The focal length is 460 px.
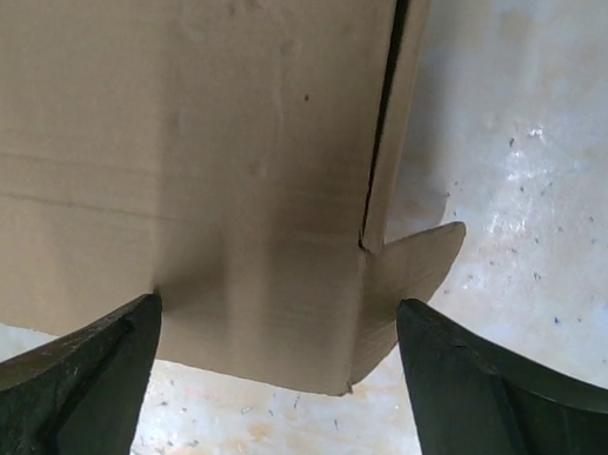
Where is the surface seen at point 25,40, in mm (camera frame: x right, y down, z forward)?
(-75, -50, 122)

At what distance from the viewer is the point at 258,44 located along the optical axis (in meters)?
0.113

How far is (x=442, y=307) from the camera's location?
19.4 centimetres

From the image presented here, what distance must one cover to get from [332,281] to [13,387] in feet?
0.263

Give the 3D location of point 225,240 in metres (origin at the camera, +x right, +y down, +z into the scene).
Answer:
(-0.022, 0.004, 0.131)

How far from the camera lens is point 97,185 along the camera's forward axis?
0.436 feet

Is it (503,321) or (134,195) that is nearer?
(134,195)

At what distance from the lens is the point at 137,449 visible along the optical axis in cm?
25.4

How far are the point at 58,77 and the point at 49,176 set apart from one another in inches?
1.16

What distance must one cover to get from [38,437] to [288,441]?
179 mm

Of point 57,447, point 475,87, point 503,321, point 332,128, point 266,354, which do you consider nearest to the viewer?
point 57,447

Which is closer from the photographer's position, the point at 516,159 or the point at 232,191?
the point at 232,191

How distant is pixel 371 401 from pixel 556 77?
154 mm

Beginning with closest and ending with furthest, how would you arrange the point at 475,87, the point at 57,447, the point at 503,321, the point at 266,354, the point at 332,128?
the point at 57,447 → the point at 332,128 → the point at 266,354 → the point at 475,87 → the point at 503,321

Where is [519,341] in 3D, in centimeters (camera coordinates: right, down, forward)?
(9.0, 4.8, 19.3)

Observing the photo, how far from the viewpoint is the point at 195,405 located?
23.5 centimetres

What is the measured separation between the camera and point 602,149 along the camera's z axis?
0.165m

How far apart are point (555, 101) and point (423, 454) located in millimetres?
124

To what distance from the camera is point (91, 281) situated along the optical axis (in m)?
0.146

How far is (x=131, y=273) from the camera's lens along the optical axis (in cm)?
14.2

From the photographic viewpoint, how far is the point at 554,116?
0.538ft

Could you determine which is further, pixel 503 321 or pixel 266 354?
pixel 503 321

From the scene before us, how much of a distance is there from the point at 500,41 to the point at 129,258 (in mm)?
141
